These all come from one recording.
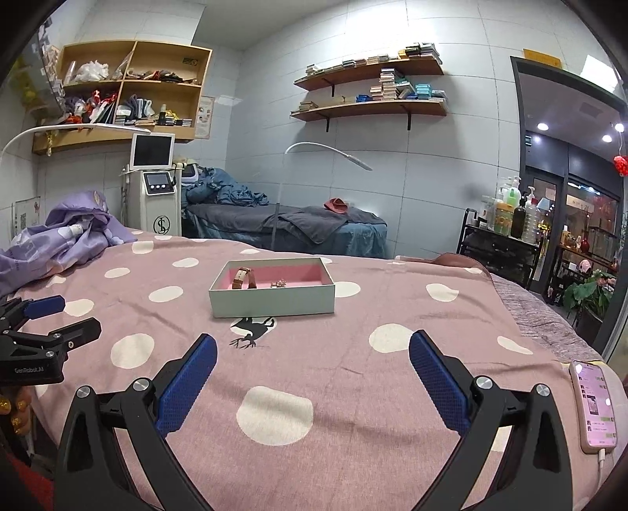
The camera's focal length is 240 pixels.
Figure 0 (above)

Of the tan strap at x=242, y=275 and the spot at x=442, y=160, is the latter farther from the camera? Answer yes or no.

yes

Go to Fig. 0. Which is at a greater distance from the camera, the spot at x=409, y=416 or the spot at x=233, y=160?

Farther: the spot at x=233, y=160

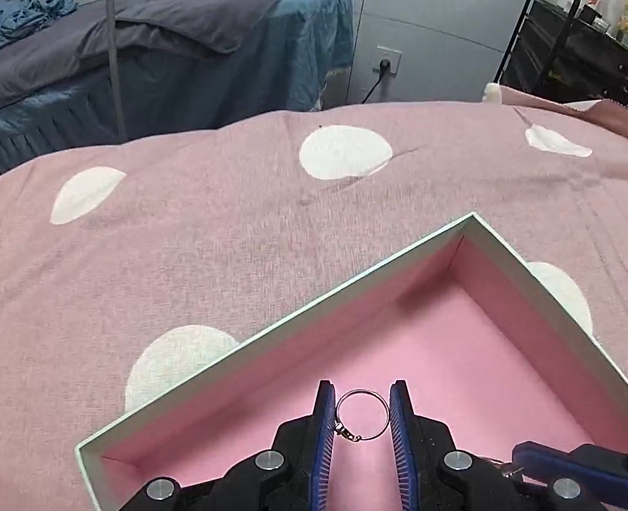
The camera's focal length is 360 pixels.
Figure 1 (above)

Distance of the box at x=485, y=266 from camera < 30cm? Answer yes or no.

yes

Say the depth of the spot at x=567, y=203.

It's about 22.4cm away.

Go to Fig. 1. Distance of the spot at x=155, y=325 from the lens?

The spot at x=155, y=325 sits about 17.5cm away.

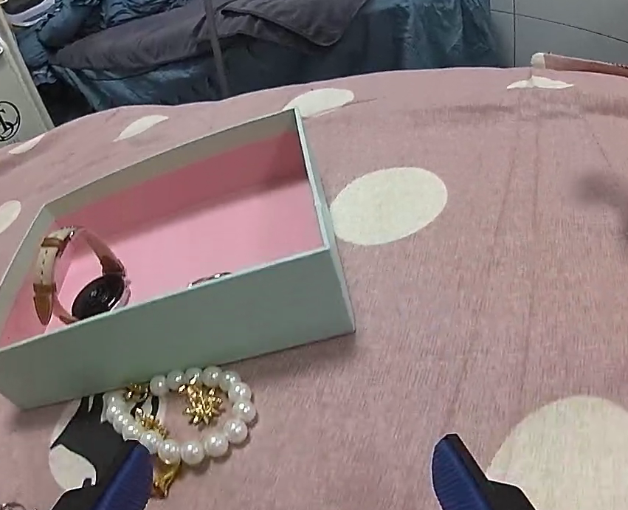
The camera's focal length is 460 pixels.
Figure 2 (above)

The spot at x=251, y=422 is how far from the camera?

I'd estimate 17.4cm.

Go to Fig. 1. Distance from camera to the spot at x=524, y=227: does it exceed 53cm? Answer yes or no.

no

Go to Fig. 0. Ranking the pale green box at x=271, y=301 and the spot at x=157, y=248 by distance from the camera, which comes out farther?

The spot at x=157, y=248 lies farther out.

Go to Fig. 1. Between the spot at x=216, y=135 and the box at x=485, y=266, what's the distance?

It comes to 22.5cm.

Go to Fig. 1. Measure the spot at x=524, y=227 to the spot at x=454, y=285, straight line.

Looks like 7.6cm.

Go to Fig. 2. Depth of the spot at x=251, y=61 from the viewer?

About 85.6cm.

